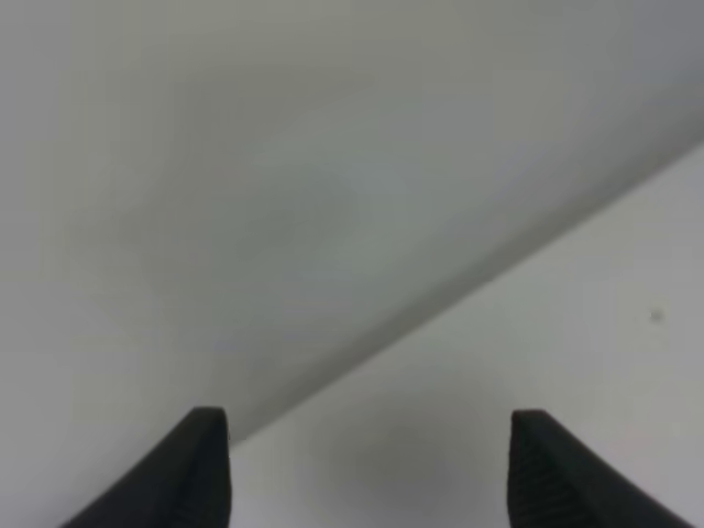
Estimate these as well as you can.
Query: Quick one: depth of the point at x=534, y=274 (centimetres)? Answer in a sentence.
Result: The point at x=534, y=274 sits 51.7 centimetres from the camera.
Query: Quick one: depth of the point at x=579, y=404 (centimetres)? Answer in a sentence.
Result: The point at x=579, y=404 sits 44.1 centimetres from the camera.
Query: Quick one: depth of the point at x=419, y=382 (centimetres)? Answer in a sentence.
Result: The point at x=419, y=382 sits 49.0 centimetres from the camera.
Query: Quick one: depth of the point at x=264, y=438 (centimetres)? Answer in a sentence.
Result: The point at x=264, y=438 sits 50.7 centimetres from the camera.
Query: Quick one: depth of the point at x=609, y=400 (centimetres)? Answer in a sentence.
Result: The point at x=609, y=400 sits 43.6 centimetres from the camera.
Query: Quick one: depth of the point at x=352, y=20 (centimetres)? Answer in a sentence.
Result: The point at x=352, y=20 sits 44.6 centimetres from the camera.
